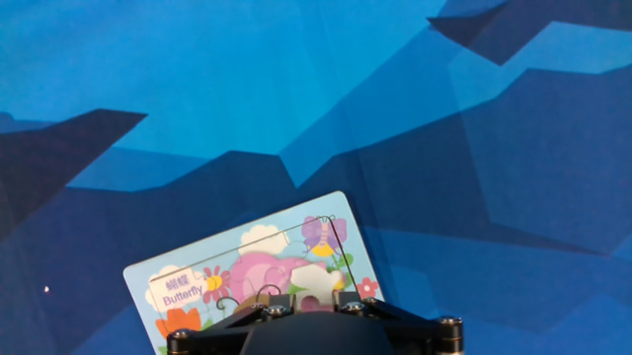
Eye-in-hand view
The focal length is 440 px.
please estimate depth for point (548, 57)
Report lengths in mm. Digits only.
272
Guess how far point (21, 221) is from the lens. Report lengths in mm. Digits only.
280
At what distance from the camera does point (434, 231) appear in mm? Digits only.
280
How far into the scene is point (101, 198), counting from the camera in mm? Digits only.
279
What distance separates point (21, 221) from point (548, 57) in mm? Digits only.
341
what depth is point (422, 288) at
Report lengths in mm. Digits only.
283
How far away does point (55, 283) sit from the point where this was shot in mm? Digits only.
283
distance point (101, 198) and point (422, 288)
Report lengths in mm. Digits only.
209
